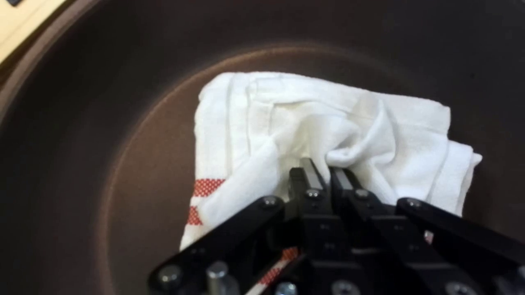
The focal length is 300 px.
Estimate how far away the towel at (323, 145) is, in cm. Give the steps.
Physical size: about 13.2 cm
Endpoints: (195, 161), (447, 131)
Size in the image = sqrt((447 - 195)^2 + (161 - 131)^2) = 254 px
Depth = focal length * physical size / size in the image = 300 * 13.2 / 254 = 15.6 cm
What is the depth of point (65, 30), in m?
0.142
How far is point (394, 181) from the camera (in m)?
0.151
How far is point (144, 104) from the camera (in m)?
0.186
